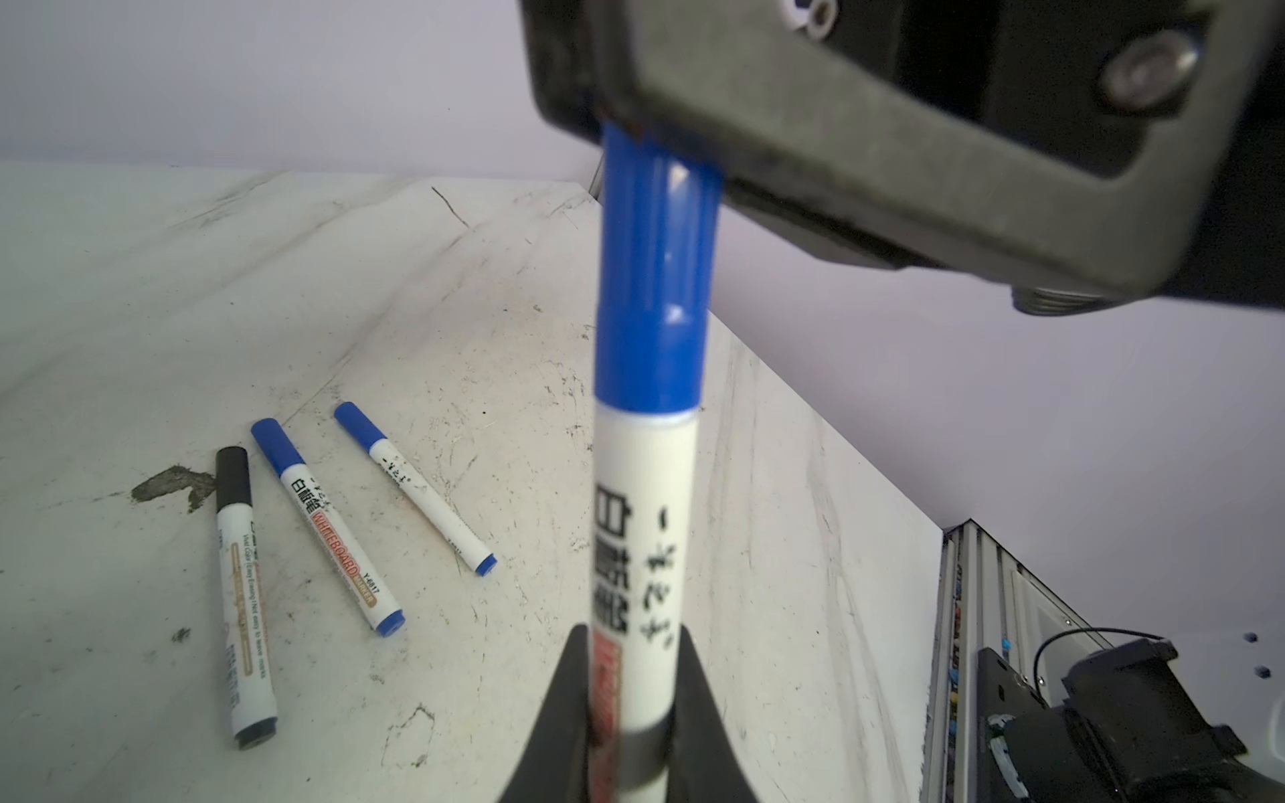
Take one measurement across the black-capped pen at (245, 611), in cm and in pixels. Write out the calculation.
Real span ≈ 13.7 cm
Endpoints: (233, 446), (256, 745)
Apparent span = √((256 − 233)² + (745 − 446)²) = 300 px
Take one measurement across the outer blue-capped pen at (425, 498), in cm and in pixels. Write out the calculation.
Real span ≈ 13.9 cm
Endpoints: (341, 404), (490, 570)
Apparent span = √((490 − 341)² + (570 − 404)²) = 223 px
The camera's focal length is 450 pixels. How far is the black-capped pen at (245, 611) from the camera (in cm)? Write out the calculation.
Distance = focal length × real span / apparent span = 450 × 13.7 / 300 = 20.6 cm
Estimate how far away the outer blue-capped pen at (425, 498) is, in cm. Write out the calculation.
Distance = focal length × real span / apparent span = 450 × 13.9 / 223 = 28.0 cm
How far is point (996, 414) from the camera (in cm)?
56.2
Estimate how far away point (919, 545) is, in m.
0.523
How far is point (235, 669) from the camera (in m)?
0.192
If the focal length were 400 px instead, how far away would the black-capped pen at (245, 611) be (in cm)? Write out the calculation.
Distance = focal length × real span / apparent span = 400 × 13.7 / 300 = 18.3 cm
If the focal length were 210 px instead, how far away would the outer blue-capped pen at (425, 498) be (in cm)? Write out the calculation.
Distance = focal length × real span / apparent span = 210 × 13.9 / 223 = 13.1 cm
